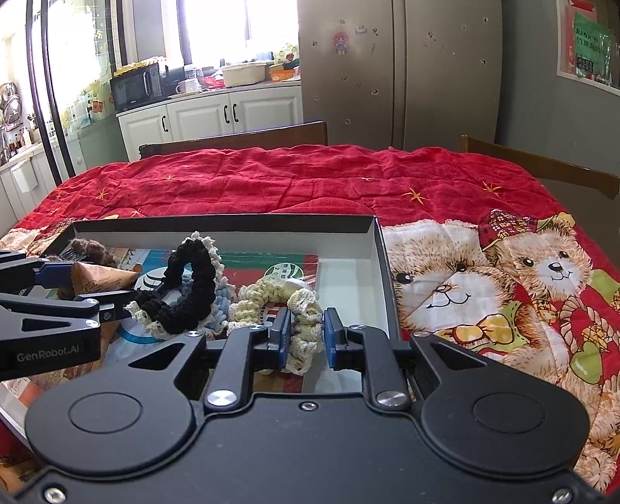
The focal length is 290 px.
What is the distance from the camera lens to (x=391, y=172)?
363mm

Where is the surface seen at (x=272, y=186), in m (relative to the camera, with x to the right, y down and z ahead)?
(-0.043, -0.069, 0.343)

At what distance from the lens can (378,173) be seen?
0.367m

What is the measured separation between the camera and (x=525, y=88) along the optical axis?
83.0 cm

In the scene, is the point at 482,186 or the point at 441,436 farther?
the point at 482,186

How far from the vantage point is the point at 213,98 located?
1.485 metres

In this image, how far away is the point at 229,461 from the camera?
3.8 centimetres

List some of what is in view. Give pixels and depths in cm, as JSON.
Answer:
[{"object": "cream scrunchie", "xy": [305, 333], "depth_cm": 14.0}]

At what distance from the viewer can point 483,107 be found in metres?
1.017

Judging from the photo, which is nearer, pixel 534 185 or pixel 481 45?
pixel 534 185

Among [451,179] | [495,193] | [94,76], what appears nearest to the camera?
[495,193]

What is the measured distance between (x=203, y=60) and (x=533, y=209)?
86.21 inches

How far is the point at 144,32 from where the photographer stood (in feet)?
4.925

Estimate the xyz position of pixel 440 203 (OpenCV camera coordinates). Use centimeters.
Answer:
(14.4, -4.4, 29.0)

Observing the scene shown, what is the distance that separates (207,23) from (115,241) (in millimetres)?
2153

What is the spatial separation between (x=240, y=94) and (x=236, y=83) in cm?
11.9

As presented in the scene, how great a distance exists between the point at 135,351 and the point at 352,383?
14.2 centimetres

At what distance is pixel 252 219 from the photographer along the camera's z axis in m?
0.225
